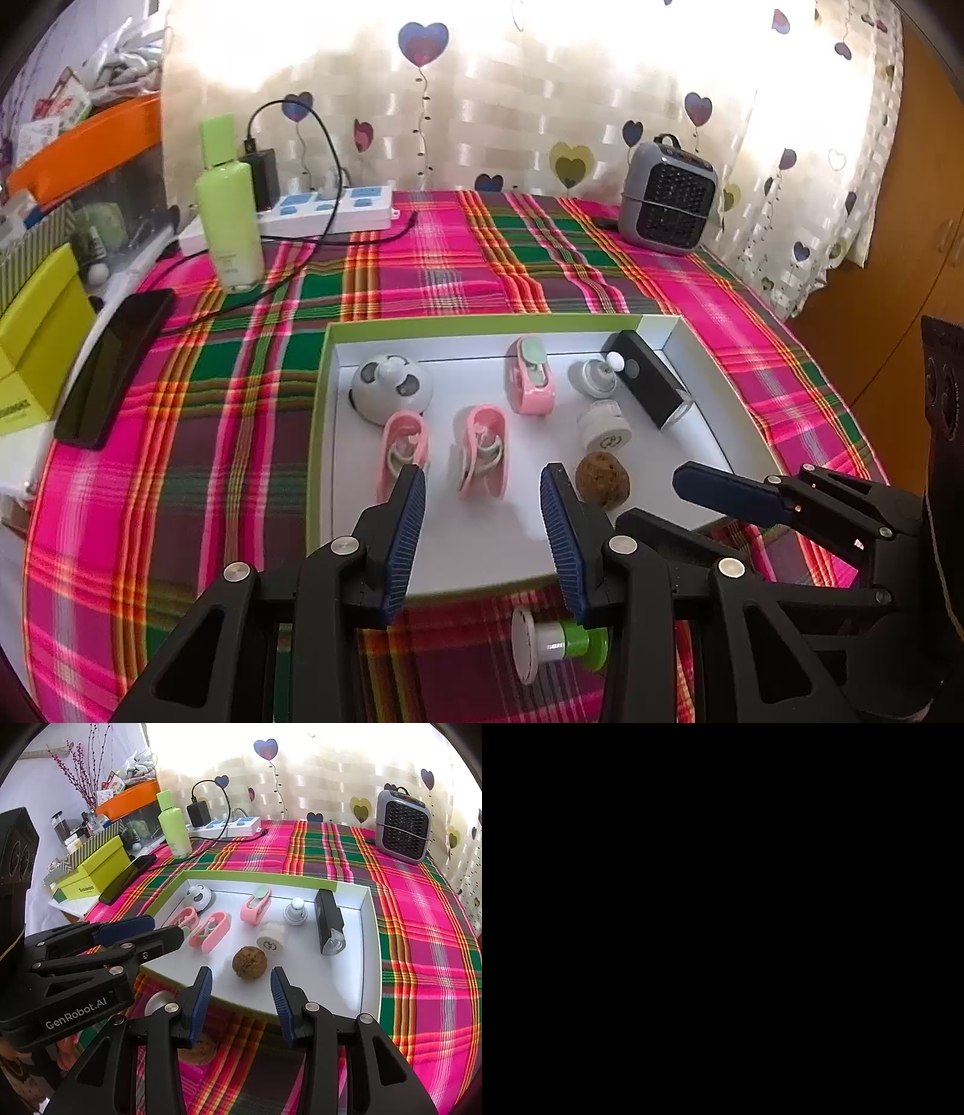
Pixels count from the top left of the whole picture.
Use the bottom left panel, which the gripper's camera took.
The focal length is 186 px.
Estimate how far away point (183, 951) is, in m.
0.193
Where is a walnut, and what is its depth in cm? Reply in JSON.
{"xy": [249, 962], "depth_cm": 14.6}
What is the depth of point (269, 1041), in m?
0.120
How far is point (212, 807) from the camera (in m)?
0.502
